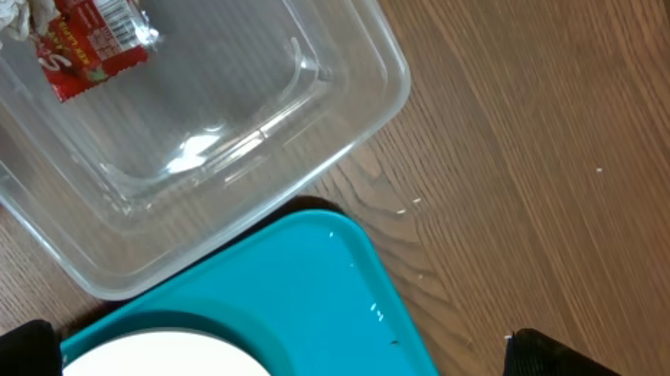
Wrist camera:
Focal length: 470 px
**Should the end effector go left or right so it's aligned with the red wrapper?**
To center on the red wrapper, the arm must translate left.

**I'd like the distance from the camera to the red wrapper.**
The distance between the lens and the red wrapper is 265 mm.

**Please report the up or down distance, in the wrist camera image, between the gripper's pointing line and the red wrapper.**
To line the gripper up with the red wrapper in its own frame, it must move 30 mm up.

